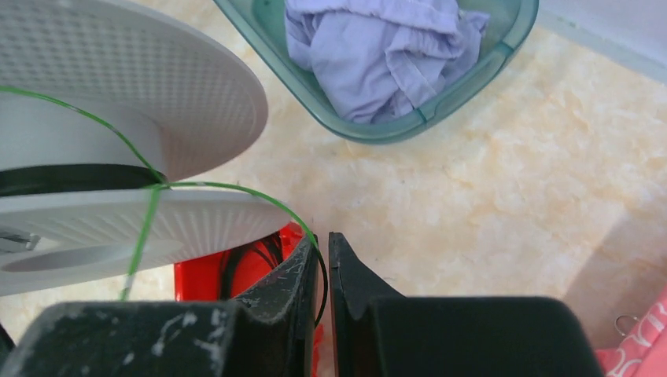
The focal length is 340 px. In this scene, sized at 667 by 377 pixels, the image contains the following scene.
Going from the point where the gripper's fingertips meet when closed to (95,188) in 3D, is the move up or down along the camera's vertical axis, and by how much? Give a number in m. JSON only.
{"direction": "up", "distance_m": 0.022}

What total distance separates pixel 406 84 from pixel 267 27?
0.223m

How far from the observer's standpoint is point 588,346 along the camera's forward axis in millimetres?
31

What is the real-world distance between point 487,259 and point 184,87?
0.321 metres

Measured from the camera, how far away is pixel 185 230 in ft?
0.474

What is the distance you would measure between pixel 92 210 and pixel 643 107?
1.565 feet

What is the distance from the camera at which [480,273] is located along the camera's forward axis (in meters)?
0.346

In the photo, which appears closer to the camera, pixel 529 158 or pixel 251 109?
pixel 251 109

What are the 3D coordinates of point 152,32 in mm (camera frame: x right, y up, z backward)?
(-62, 54, -115)

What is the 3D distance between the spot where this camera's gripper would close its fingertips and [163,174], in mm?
86

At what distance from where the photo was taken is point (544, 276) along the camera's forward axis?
0.334m

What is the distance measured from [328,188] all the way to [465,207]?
5.97 inches

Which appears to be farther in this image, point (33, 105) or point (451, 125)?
point (451, 125)

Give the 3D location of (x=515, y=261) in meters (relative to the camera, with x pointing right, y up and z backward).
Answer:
(0.184, -0.071, -0.342)

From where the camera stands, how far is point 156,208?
0.349ft

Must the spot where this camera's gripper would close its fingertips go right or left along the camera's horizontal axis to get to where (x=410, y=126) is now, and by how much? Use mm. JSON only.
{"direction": "right", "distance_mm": 73}

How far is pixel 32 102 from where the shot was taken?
0.126 metres

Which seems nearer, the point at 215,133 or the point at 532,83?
the point at 215,133

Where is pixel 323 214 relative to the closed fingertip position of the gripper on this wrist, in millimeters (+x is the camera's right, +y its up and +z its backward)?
(-8, -7, -241)

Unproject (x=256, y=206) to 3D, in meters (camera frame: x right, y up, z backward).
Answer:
(-0.031, -0.006, -0.139)

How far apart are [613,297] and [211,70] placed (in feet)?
1.293

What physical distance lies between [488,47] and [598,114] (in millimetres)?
136

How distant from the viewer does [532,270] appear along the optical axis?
0.338 meters

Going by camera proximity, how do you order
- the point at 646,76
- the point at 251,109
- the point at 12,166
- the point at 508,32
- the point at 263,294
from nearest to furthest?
the point at 263,294 → the point at 12,166 → the point at 251,109 → the point at 508,32 → the point at 646,76

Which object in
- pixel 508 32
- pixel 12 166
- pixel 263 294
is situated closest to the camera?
pixel 263 294

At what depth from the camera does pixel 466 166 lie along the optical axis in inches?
14.63

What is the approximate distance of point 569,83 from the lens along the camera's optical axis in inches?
14.61
